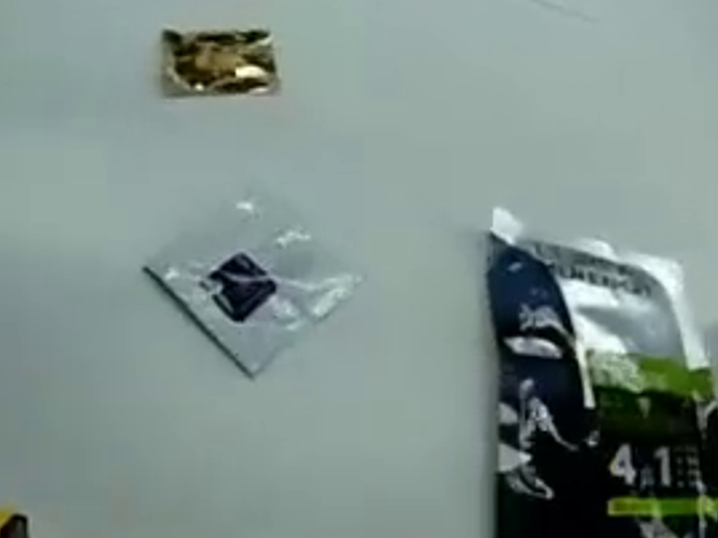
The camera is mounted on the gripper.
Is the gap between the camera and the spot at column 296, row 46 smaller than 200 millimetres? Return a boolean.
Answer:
False
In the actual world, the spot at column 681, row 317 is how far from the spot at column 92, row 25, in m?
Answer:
0.37
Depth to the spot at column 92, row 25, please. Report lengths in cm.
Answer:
29
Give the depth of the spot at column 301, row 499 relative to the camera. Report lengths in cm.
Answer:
17
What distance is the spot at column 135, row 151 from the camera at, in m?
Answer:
0.24
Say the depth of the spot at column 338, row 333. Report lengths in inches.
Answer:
8
